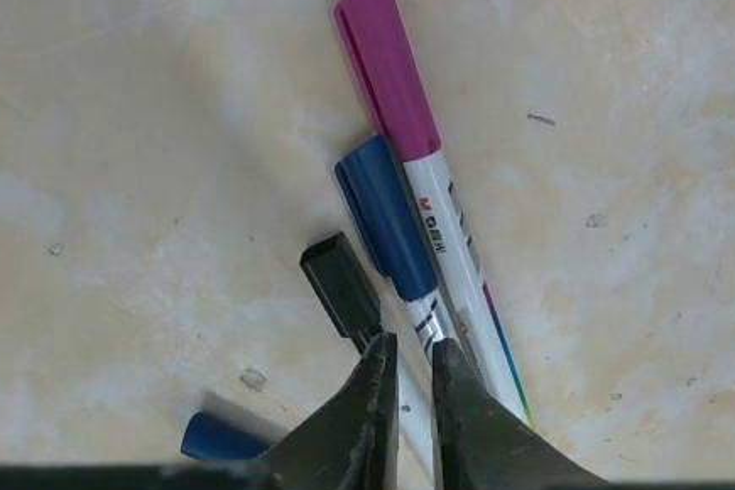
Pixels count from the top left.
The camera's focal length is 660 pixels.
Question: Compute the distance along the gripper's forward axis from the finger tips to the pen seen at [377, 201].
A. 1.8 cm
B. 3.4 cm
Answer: B. 3.4 cm

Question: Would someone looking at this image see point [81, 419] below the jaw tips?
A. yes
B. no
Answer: A. yes

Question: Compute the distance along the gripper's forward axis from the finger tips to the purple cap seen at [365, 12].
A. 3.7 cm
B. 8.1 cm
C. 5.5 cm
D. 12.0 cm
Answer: C. 5.5 cm

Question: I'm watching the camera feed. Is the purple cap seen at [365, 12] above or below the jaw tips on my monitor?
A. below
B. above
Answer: B. above

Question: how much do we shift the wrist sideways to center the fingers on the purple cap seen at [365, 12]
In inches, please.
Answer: Left 0.5 in

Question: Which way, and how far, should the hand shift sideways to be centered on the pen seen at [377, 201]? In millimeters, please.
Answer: Left 10 mm

